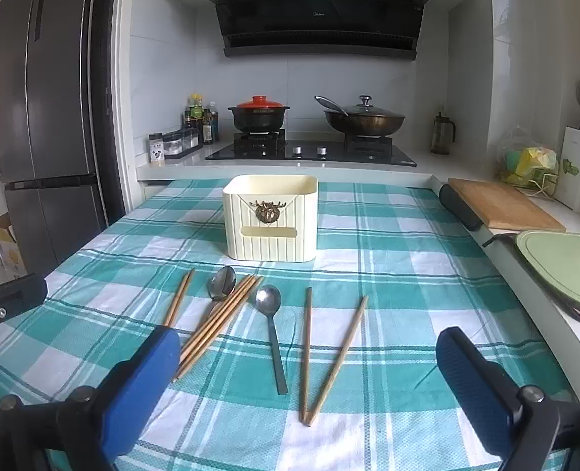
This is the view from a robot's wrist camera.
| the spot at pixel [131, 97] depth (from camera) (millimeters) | 930 |
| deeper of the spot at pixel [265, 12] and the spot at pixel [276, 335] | spot at pixel [265, 12] |
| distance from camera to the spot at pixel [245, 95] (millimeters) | 1427 |
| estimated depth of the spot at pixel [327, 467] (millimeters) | 215 |
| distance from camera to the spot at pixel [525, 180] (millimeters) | 757 |
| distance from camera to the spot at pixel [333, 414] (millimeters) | 273 |
